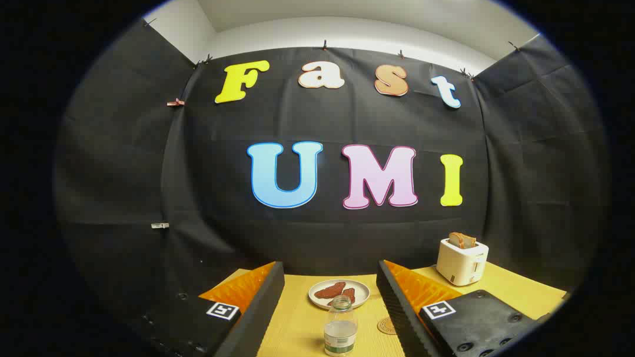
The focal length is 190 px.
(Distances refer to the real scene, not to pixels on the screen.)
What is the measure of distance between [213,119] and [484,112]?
1753mm

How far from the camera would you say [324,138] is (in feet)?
2.749

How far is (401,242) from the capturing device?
766mm

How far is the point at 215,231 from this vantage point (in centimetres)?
79.3

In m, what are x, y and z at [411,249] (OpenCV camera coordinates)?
(0.432, 0.376, 0.763)

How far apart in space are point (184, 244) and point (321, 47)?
1.518 m

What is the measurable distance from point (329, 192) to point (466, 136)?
3.059 ft

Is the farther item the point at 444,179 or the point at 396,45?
the point at 396,45

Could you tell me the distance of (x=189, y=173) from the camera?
819 mm

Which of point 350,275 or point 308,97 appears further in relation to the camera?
point 308,97

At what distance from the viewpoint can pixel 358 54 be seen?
957 millimetres

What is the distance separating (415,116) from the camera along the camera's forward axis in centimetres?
89.0

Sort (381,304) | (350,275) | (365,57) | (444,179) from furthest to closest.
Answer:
(365,57), (444,179), (350,275), (381,304)

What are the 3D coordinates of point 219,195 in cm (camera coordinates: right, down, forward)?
(-45.0, 8.4, 79.7)

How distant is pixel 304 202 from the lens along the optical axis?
78.2 centimetres

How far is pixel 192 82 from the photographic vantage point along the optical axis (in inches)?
35.07

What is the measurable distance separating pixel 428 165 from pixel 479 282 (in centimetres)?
67.7

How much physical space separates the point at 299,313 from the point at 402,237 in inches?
22.96

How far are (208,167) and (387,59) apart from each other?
4.171 feet

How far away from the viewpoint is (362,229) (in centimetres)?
77.0

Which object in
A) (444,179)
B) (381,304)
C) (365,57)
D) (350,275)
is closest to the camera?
(381,304)

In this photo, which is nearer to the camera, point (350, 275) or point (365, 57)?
point (350, 275)

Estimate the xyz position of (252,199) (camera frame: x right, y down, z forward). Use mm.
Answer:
(-282, 101, 792)
